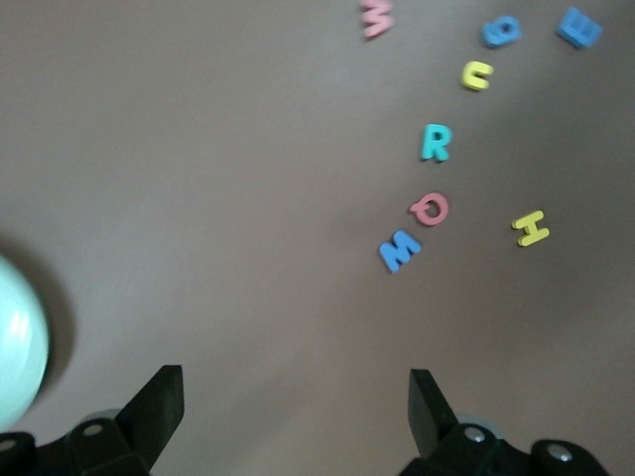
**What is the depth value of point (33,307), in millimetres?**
Its depth is about 353 millimetres.

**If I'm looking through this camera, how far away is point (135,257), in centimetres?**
Somewhere near 37.9 centimetres.

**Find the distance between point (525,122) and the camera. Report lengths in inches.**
It's 15.6 inches away.

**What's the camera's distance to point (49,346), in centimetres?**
It's about 38.1 centimetres away.

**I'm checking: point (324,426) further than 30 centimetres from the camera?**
Yes

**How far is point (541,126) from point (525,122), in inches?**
It's about 0.7 inches.

